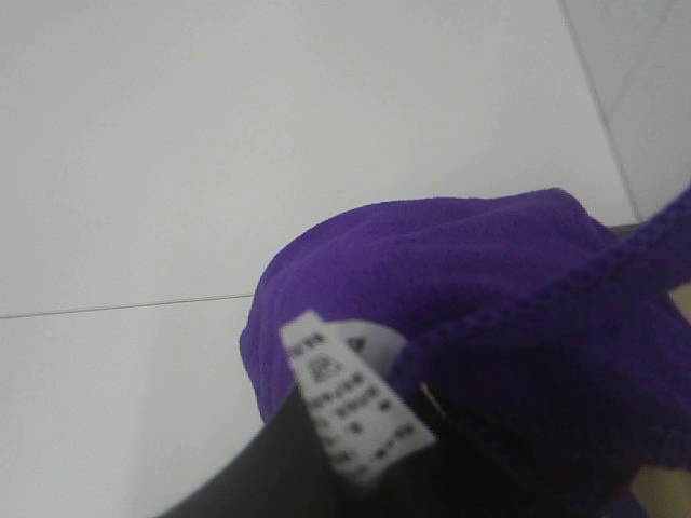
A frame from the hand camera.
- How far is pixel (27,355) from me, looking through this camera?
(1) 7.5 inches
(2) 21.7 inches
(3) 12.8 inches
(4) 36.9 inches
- (2) 21.7 inches
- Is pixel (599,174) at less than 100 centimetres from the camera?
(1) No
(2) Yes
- (2) Yes
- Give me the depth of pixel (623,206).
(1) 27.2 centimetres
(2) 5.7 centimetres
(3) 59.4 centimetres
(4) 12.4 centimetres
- (3) 59.4 centimetres
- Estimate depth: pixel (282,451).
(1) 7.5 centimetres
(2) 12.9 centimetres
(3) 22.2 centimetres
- (1) 7.5 centimetres
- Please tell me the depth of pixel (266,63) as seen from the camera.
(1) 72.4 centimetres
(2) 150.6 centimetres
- (1) 72.4 centimetres
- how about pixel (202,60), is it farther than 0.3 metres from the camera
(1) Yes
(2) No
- (1) Yes
